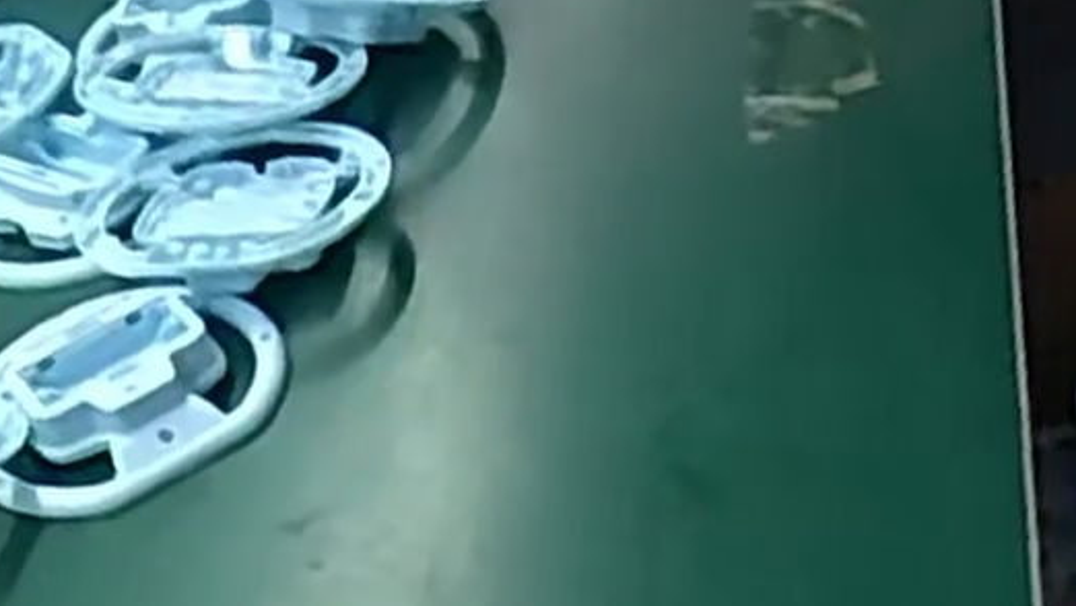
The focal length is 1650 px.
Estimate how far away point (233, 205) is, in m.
0.548
